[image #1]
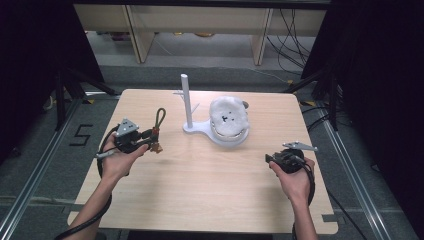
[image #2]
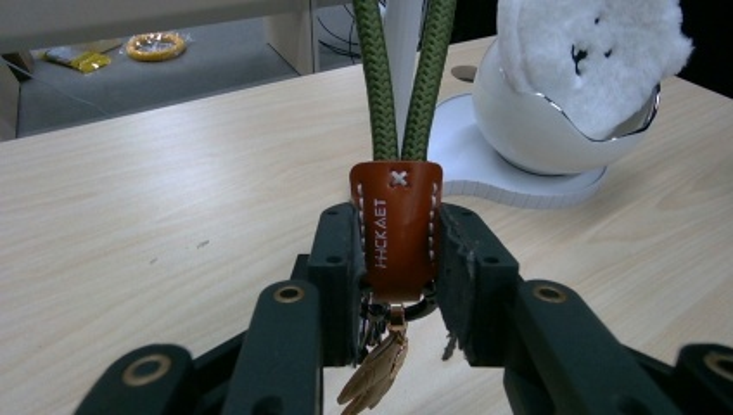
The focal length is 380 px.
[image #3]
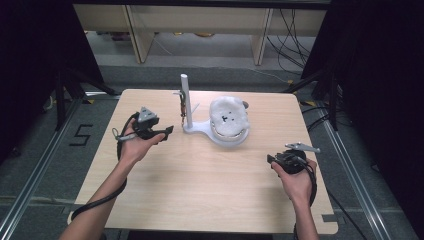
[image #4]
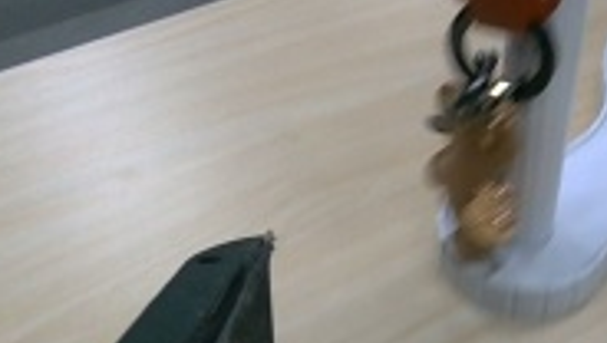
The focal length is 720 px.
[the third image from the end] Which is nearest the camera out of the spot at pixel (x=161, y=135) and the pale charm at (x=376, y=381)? It's the pale charm at (x=376, y=381).
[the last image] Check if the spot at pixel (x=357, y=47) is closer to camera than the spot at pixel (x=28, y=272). No.
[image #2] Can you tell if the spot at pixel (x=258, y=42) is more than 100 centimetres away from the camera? Yes.
